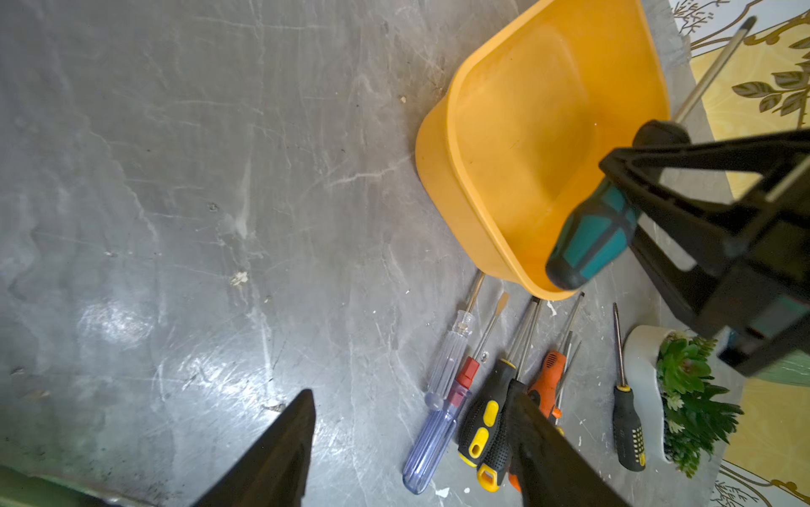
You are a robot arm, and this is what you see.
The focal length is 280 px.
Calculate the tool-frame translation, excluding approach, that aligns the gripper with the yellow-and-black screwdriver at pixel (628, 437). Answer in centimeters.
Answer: Right: 27.0 cm / down: 26.2 cm.
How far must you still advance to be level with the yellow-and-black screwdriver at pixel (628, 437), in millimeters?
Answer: 146 mm.
